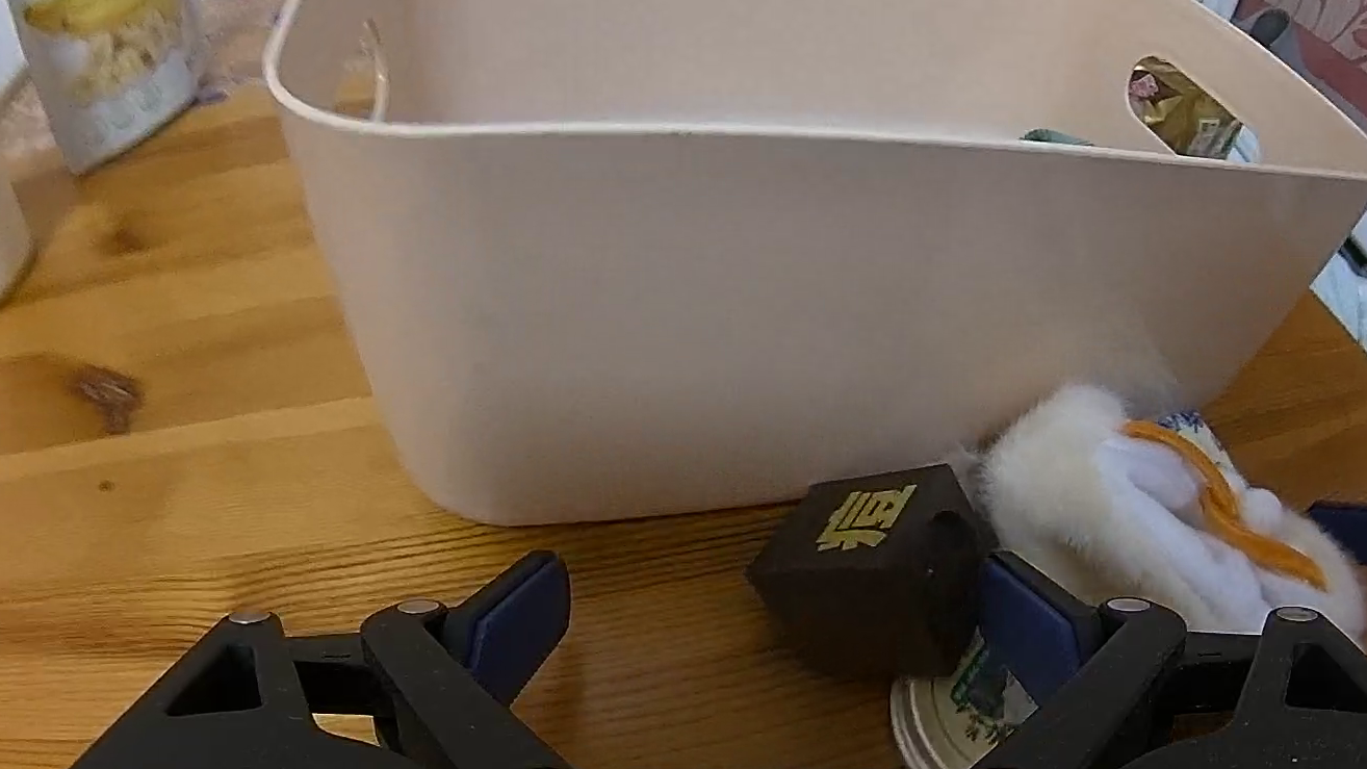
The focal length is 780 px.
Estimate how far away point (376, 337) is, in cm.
12.8
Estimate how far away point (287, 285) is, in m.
0.229
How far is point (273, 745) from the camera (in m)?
0.058
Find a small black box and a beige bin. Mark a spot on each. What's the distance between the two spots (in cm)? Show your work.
Small black box: at (865, 577), depth ~ 14.3 cm
Beige bin: at (691, 210), depth ~ 10.9 cm
Difference in the image plane ~ 6.8 cm
Depth difference = 14.3 - 10.9 = 3.4 cm
Straight-line distance = sqrt(difference in the image plane**2 + depth difference**2) = sqrt(6.8**2 + 3.4**2) = 7.6 cm
